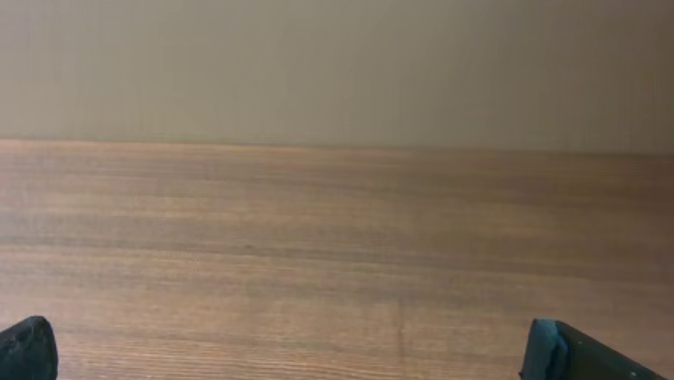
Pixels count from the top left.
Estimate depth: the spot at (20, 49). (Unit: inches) 22.1 inches
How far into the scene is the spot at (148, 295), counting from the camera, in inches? 14.7 inches
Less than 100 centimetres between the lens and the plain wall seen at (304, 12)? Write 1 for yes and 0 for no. 1
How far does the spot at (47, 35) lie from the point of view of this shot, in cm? 55.6 centimetres
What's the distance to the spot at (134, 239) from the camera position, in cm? 43.5 centimetres
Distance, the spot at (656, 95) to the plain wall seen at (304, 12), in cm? 43.5 centimetres
